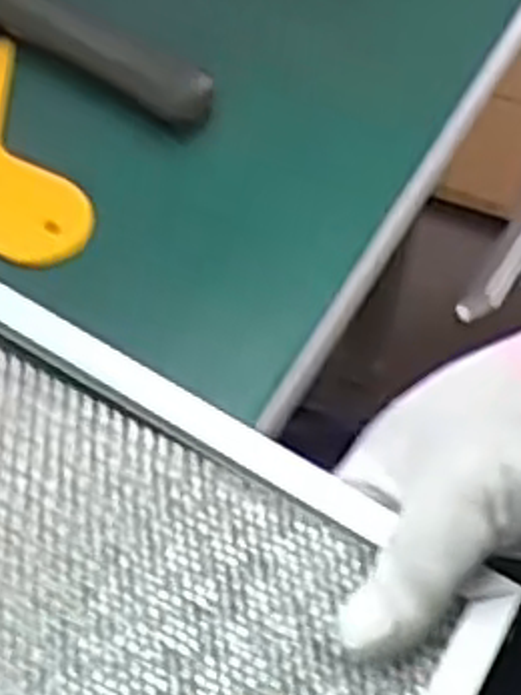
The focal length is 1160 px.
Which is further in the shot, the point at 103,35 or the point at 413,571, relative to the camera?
the point at 103,35

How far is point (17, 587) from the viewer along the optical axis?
321 millimetres

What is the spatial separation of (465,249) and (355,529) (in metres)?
1.04

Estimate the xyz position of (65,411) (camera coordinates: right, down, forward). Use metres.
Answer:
(-0.058, 0.019, 0.344)

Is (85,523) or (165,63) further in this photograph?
(165,63)

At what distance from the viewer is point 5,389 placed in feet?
1.13

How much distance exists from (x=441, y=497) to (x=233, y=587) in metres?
0.07

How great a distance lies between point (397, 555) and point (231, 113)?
26.6 cm

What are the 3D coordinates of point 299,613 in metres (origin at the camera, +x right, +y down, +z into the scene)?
(0.011, 0.075, 0.322)

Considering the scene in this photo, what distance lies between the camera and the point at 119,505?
1.100ft

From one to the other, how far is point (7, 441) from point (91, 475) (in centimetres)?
2.7

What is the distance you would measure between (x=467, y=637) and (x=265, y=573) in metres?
0.06

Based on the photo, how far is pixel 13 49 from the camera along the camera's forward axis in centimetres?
44.4

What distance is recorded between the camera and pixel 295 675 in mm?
311

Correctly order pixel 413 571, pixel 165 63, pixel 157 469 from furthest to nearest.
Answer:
pixel 165 63
pixel 157 469
pixel 413 571

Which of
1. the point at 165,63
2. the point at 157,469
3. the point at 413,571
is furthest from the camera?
the point at 165,63

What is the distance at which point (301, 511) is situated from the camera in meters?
0.34

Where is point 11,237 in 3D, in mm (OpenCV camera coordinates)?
(-85, -37, 402)

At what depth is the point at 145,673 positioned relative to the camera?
312 millimetres

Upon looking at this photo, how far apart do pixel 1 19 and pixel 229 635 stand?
0.25 metres

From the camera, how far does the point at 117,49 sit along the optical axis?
430 millimetres

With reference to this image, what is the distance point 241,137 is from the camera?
0.53 meters

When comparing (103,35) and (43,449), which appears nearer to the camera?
(43,449)
